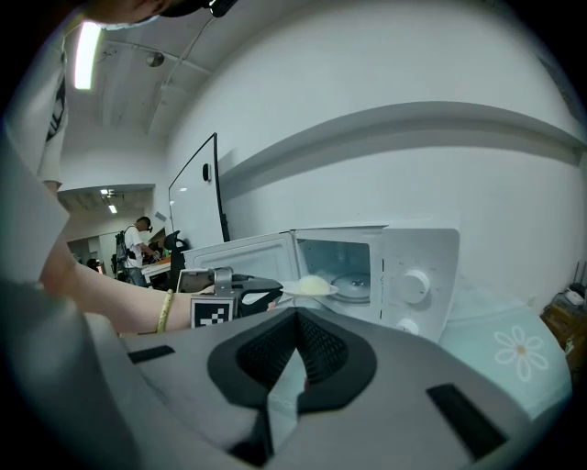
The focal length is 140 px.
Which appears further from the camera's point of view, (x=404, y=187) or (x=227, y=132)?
(x=227, y=132)

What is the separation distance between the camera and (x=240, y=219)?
116.0 cm

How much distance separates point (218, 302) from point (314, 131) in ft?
2.715

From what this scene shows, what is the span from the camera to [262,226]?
105.3 cm

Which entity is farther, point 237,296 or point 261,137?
point 261,137

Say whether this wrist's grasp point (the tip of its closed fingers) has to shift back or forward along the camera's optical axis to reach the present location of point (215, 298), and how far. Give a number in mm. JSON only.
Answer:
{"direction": "forward", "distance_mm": 47}

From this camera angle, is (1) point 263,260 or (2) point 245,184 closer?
(1) point 263,260

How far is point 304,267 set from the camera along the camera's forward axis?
50.6cm

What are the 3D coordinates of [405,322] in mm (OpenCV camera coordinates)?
(158, 125, 146)

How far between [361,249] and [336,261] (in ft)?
0.413

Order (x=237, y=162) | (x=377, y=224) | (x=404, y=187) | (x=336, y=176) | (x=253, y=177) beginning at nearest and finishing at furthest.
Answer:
(x=377, y=224) → (x=404, y=187) → (x=336, y=176) → (x=237, y=162) → (x=253, y=177)

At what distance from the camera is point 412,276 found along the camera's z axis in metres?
0.136

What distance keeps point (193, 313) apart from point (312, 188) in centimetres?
81.9

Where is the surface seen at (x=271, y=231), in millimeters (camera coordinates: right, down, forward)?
(-177, -24, 1021)

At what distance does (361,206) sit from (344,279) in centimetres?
43.8

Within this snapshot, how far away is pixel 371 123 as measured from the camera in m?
0.564

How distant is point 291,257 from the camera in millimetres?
490

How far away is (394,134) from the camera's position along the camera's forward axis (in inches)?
21.54

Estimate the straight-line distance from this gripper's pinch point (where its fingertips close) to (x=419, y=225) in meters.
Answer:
0.191

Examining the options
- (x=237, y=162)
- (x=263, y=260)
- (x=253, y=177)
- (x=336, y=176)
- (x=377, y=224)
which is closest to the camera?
(x=377, y=224)

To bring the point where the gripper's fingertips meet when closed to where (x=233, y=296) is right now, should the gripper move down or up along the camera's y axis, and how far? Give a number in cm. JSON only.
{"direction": "down", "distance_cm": 3.0}

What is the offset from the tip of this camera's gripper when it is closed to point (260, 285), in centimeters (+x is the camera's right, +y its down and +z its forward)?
(-5.9, 4.3, 14.2)

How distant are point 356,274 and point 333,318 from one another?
0.460 metres

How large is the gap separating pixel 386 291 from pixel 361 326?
0.152 metres

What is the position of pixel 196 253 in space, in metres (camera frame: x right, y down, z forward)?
(-0.292, 0.056, 0.360)

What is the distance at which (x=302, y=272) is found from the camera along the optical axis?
1.656 ft

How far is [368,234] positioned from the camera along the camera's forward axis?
24.2cm
